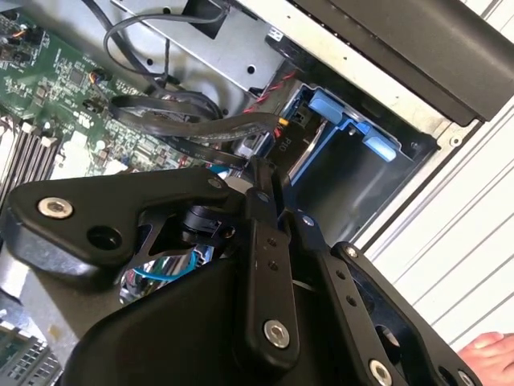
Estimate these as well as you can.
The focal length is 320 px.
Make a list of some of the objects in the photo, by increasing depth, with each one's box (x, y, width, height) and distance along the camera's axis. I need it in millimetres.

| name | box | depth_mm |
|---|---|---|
| black cable | [103, 5, 126, 68] | 199 |
| red wire | [243, 71, 53, 42] | 207 |
| black cable | [82, 0, 141, 119] | 284 |
| green circuit board | [0, 14, 182, 164] | 295 |

